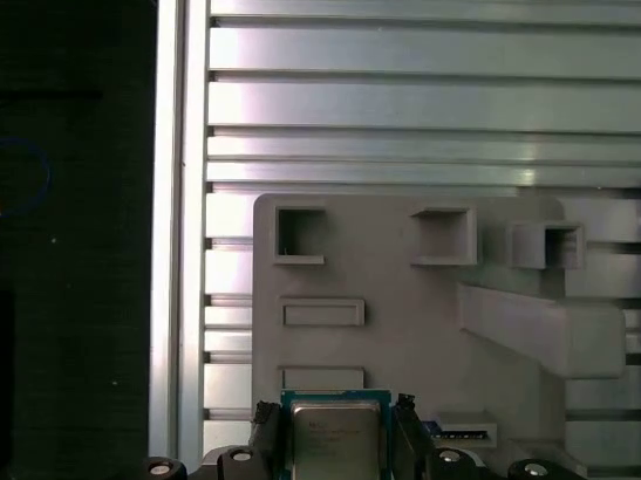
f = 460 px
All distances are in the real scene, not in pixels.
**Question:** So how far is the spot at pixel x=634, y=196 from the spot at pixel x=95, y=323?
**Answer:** About 115.9 cm

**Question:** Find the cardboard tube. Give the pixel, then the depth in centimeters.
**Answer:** Not found

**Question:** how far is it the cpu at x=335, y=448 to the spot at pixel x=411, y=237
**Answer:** About 19.6 cm

